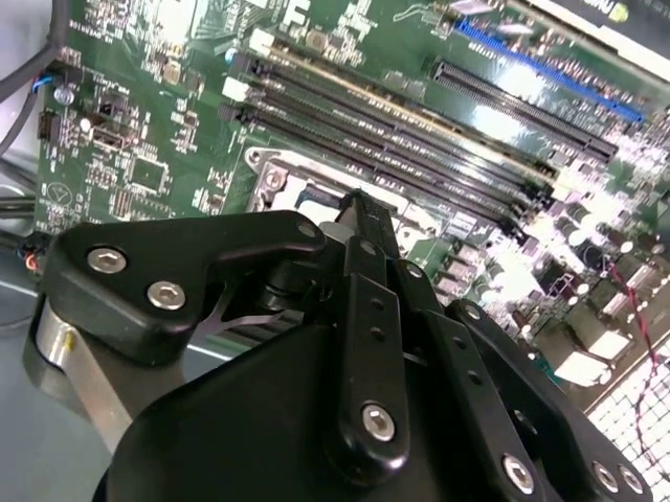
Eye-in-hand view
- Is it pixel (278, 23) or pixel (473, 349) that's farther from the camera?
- pixel (278, 23)
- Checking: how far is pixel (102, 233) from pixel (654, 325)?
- 24.2 centimetres
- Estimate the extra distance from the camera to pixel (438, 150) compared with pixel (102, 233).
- 11.1 centimetres
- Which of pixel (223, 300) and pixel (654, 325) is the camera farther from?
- pixel (654, 325)
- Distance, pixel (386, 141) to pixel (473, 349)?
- 11.8 centimetres
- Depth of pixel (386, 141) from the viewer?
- 18.9 centimetres
